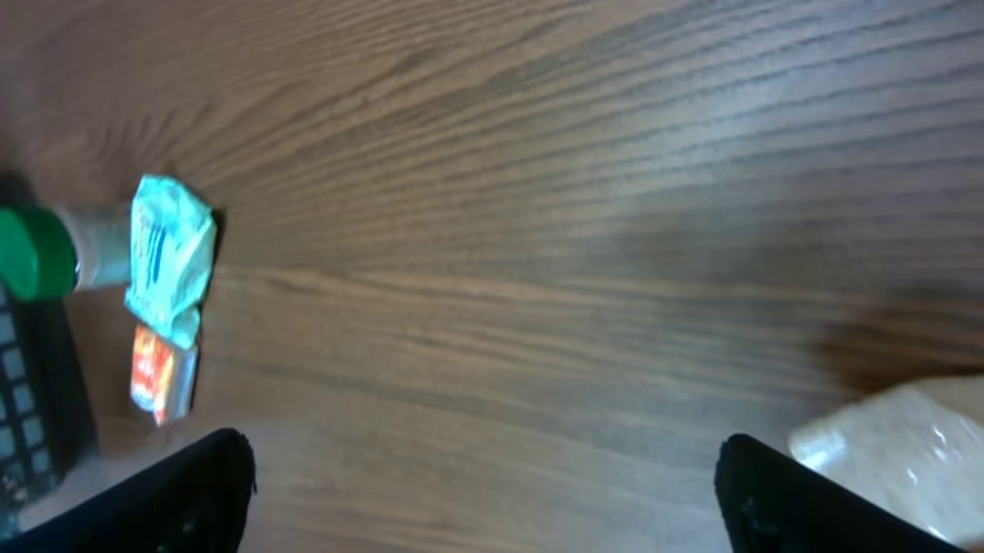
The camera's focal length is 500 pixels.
**Question:** Relative to the teal wipes packet at (172, 225), is steering to the left a move away from or toward it?
**Answer:** toward

**Question:** Which direction, left or right, would the teal wipes packet at (172, 225) travel in this view if relocated to the gripper's other side?
**Answer:** right

**Question:** Suppose you tipped the photo onto its side so its top edge faced right. Which of the teal wipes packet at (172, 225) or the small orange packet at (162, 374) would sit nearer the left edge?
**Answer:** the small orange packet

**Question:** To get closer to the small orange packet at (162, 374), which way should the gripper slide sideways in the camera's view, right or left?
**Answer:** left

**Question:** If a grasp were aimed at the exact centre of this view, on which side of the gripper would the lid at (36, 240) be, right or left?
**Answer:** left

